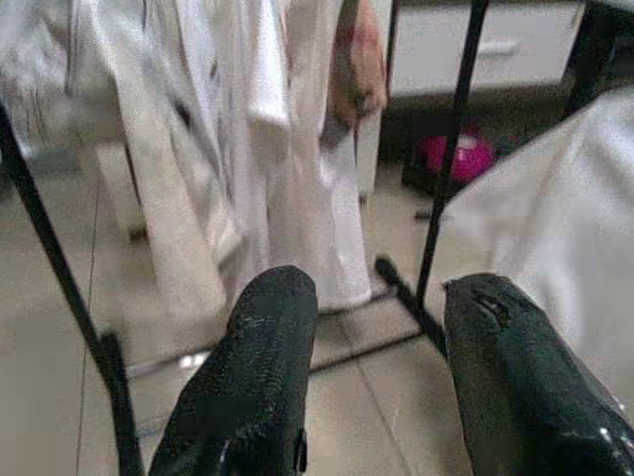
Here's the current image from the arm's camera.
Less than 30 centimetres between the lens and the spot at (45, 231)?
no
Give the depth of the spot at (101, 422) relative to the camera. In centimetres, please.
I'd say 87.0 centimetres.
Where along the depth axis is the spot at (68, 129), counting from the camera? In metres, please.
I'd say 0.571 metres.
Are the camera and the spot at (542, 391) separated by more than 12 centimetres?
no
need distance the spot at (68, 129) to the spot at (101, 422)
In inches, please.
roughly 21.1 inches
